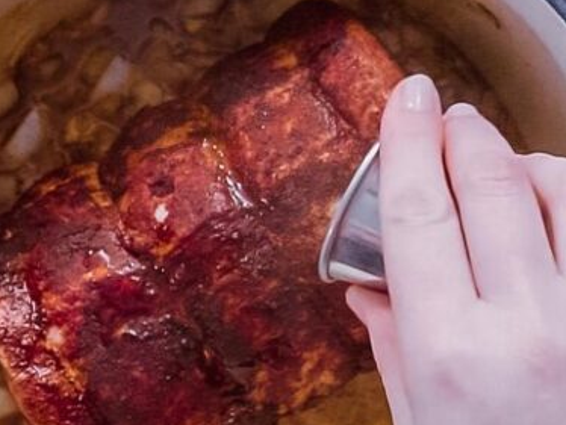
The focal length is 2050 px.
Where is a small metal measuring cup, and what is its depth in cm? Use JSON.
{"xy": [357, 230], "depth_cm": 59.1}
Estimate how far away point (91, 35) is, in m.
0.72
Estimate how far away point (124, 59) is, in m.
0.73
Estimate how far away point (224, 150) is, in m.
0.68
